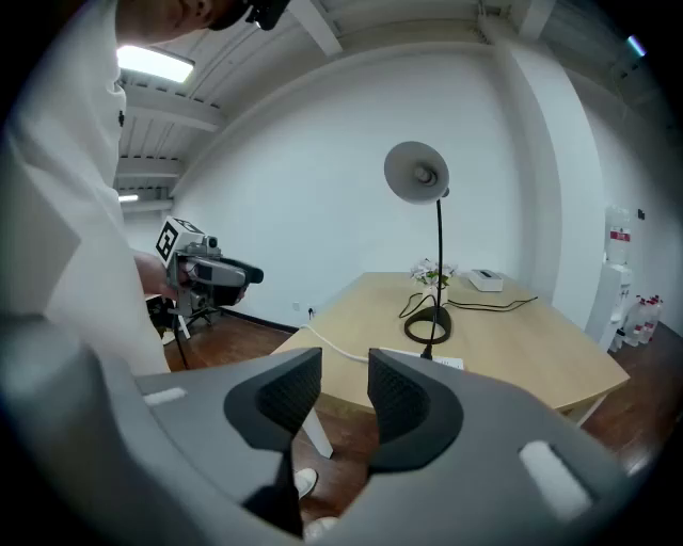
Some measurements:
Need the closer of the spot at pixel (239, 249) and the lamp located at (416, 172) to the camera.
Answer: the lamp located at (416, 172)
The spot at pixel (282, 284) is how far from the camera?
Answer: 1.60 m
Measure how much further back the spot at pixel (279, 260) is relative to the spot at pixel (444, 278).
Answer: 1.03 m
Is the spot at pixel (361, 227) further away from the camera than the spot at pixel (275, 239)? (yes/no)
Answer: no
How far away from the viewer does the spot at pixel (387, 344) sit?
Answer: 0.42 m
